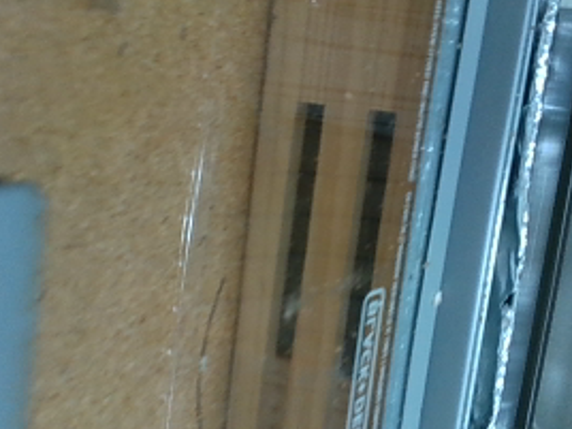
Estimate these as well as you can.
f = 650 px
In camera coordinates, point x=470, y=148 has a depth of 19.7 centimetres.
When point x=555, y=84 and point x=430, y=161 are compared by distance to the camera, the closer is point x=430, y=161.
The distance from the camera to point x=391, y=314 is 18.6 centimetres.
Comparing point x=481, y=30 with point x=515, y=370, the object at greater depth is point x=515, y=370.
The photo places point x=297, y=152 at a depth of 21.3 centimetres.
